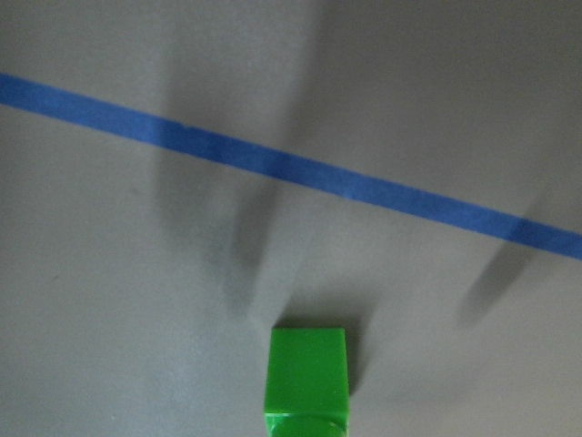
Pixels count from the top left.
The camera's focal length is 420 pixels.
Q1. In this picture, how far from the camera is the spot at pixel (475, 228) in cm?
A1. 14.2 centimeters

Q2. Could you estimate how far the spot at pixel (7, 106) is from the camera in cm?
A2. 12.3 centimeters

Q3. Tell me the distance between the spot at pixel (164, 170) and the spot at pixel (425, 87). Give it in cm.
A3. 8.2 centimeters

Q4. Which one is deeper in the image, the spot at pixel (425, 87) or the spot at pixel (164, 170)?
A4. The spot at pixel (164, 170)

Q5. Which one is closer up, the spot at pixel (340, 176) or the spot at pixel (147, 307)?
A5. The spot at pixel (340, 176)

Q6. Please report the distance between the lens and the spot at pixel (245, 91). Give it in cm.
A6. 11.7 centimeters

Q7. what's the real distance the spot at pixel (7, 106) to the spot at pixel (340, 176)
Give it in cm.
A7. 10.1 centimeters

